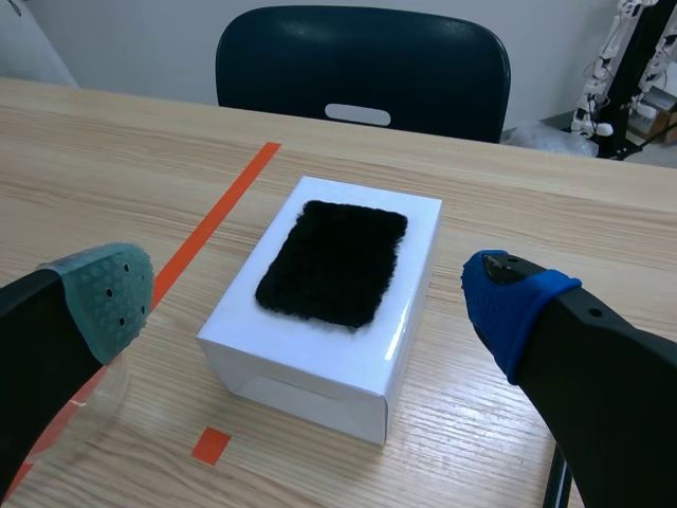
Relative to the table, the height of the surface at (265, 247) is 8 centimeters.
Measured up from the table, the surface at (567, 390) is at 20 centimeters.
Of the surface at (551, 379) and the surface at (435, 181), the surface at (435, 181) is lower.
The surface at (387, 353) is 8 centimeters above the table.
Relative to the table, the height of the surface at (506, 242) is 0 centimeters.
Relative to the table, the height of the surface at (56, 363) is 20 centimeters.
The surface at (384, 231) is 8 centimeters above the table.
